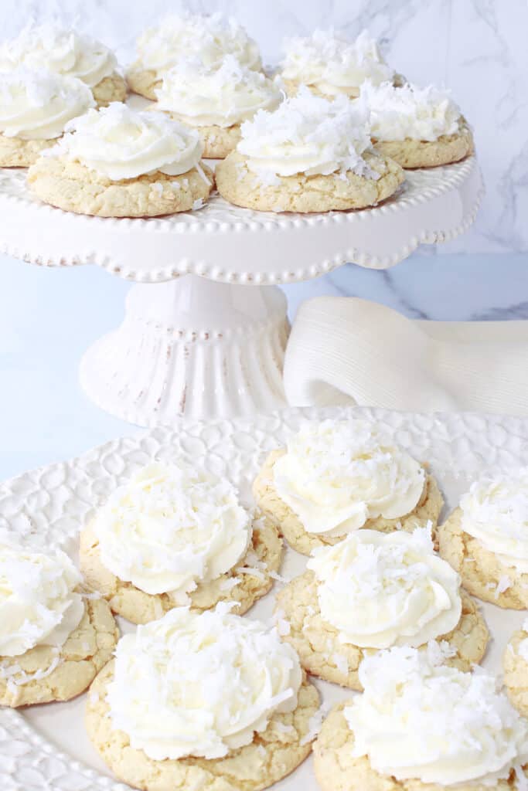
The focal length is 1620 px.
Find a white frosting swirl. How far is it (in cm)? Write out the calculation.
Position in the image: (201, 683)
Endpoints: (107, 701), (298, 663)
Apparent span = sqrt((298 - 107)**2 + (701 - 663)**2) = 195 px
Actual span ~ 6.1 cm
Depth = focal length * actual span / apparent span = 1620 * 6.1 / 195 = 50.7 cm
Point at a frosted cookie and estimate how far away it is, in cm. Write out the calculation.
Position in the image: (376, 605)
Endpoints: (275, 610), (471, 600)
Apparent span = sqrt((471 - 275)**2 + (610 - 600)**2) = 196 px
Actual span ~ 6.7 cm
Depth = focal length * actual span / apparent span = 1620 * 6.7 / 196 = 55.4 cm
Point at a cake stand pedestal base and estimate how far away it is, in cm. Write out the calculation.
Position in the image: (191, 352)
Endpoints: (80, 377), (289, 328)
Apparent span = sqrt((289 - 80)**2 + (377 - 328)**2) = 215 px
Actual span ~ 11.8 cm
Depth = focal length * actual span / apparent span = 1620 * 11.8 / 215 = 88.9 cm
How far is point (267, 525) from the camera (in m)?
0.608
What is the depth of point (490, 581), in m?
0.592
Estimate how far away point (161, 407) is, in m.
0.872
